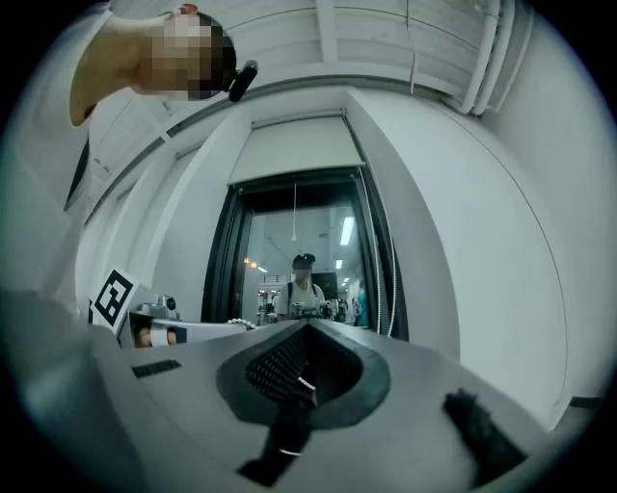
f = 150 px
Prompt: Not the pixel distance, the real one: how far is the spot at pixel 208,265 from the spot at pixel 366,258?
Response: Around 68.4 cm

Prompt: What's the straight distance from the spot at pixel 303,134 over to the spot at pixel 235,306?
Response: Around 112.1 cm

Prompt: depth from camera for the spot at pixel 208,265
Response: Around 55.7 cm

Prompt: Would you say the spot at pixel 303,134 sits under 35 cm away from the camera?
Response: No

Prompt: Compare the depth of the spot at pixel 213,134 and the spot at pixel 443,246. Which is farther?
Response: The spot at pixel 213,134

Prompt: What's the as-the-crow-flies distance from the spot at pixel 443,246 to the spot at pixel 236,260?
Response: Around 82.9 cm

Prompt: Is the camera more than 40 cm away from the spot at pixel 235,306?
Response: Yes

